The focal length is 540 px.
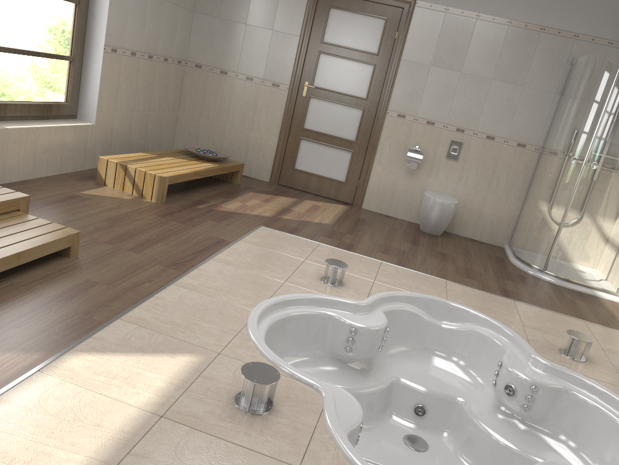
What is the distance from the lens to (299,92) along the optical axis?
570 cm

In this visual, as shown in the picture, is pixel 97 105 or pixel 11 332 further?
pixel 97 105

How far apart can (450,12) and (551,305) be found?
2.94 m

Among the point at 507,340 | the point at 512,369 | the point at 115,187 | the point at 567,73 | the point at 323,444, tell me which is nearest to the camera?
the point at 323,444

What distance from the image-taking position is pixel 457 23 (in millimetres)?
5175

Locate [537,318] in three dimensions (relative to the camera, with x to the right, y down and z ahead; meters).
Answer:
(1.56, 0.59, 3.67)

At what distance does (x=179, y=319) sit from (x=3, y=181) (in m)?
2.18

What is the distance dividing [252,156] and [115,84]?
1.69 meters

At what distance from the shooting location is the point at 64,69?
4.38 meters

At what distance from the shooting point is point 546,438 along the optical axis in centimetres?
292

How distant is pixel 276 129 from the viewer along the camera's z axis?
19.1 feet

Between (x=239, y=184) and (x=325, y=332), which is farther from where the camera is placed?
(x=239, y=184)

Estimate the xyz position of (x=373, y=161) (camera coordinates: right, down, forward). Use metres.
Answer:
(0.67, -0.75, 5.65)

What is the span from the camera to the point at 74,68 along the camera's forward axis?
444 centimetres

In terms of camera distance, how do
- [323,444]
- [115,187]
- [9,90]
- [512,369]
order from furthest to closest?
[115,187] → [9,90] → [512,369] → [323,444]

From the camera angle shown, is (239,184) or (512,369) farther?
(239,184)

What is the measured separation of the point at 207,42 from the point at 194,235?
9.73 feet

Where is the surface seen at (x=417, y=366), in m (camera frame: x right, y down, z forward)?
(0.70, 0.86, 3.47)

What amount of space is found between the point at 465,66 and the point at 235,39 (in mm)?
2402

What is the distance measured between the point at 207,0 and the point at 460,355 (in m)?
4.45

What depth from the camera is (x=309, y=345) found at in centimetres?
313

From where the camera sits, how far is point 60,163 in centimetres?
435

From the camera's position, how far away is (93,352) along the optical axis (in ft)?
6.90
